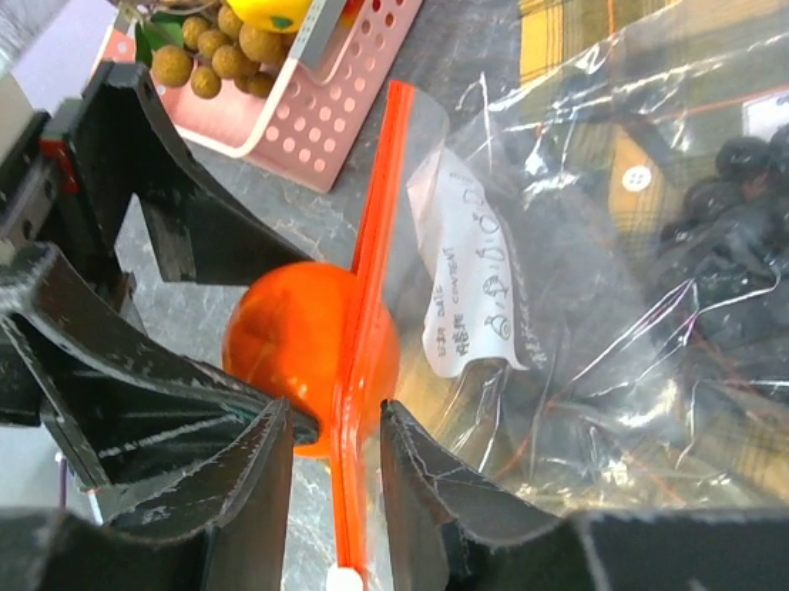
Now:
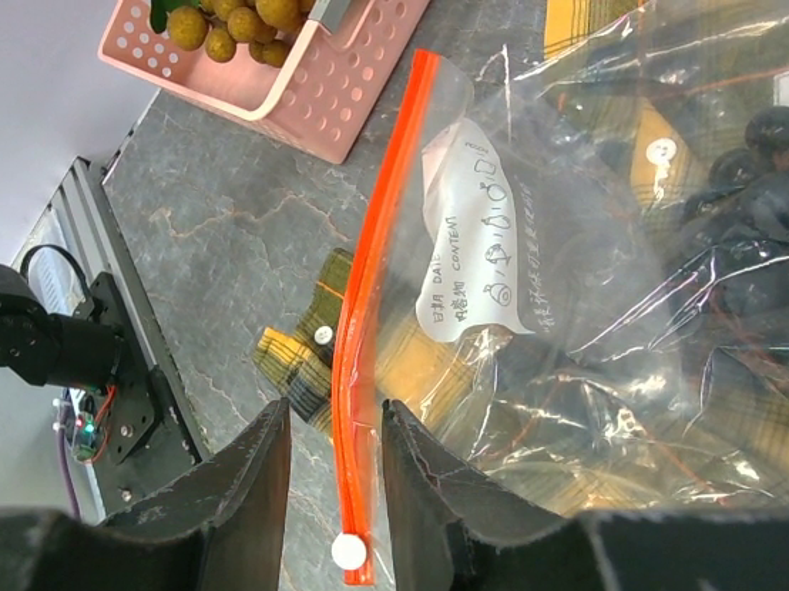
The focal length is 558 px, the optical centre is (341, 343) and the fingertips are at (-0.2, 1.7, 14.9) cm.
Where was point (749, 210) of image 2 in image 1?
[722, 241]
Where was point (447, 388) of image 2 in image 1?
[451, 425]
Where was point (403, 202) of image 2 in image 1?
[392, 229]
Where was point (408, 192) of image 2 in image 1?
[396, 220]
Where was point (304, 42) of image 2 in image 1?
[284, 80]
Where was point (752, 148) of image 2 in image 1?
[723, 176]
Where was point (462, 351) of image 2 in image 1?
[463, 386]
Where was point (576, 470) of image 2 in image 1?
[569, 499]
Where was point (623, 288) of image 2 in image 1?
[609, 317]
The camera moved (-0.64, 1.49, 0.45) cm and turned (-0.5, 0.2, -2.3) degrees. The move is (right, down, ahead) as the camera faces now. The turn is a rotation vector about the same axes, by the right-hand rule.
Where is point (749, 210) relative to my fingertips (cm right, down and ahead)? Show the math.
Same point in image 1: (722, 241)
Lens distortion: small
Without the rotation = (722, 241) rotated by (0.5, -0.2, 2.3) degrees = (724, 252)
Shift in y = 252 - 210 = 42 px
Pixels from centre = 252 - 343 = -91 px
Depth = (focal length · move down - pixels from centre · move ahead) / shift = (558 · 1.49 - (-91) · 0.45) / 42 = (831.42 - (-40.95)) / 42 = 872.37 / 42 = 20.8 cm
Right of the camera ≈ 15.4 cm
Down from the camera ≈ -5.1 cm
Offset = (right, down, depth) - fingertips = (15.4, -5.1, 20.8) - (-0.2, 1.7, 14.9) = (15.6, -6.8, 5.9) cm
Would the fingertips close on that exact spot? no
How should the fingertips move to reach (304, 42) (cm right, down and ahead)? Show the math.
Same point in image 1: (284, 80)
Lens distortion: small
Without the rotation = (284, 80) rotated by (0.5, -0.2, 2.3) degrees = (293, 72)
Shift in y = 72 - 42 = 30 px
Pixels from centre = 72 - 343 = -271 px
Depth = (focal length · move down - pixels from centre · move ahead) / shift = (558 · 1.49 - (-271) · 0.45) / 30 = (831.42 - (-121.95)) / 30 = 953.37 / 30 = 31.8 cm
Right of the camera ≈ -2.2 cm
Down from the camera ≈ -17.4 cm
Offset = (right, down, depth) - fingertips = (-2.2, -17.4, 31.8) - (-0.2, 1.7, 14.9) = (-2.0, -19.1, 16.9) cm
Would the fingertips close on that exact spot? no
